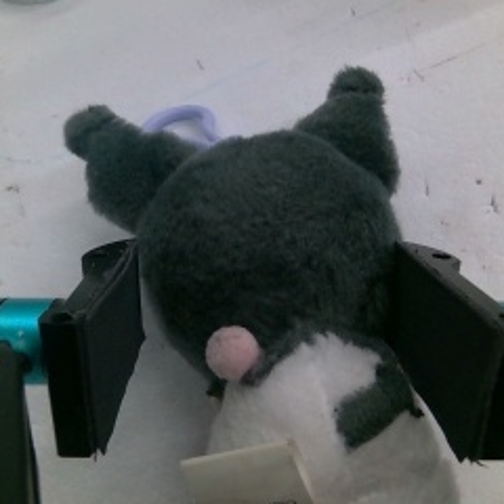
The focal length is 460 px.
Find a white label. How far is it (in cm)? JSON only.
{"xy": [253, 475], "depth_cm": 6.9}
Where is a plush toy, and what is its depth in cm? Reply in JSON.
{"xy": [255, 215], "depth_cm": 9.3}
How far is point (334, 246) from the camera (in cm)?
9.3
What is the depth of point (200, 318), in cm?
9.5
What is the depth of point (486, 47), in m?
0.167
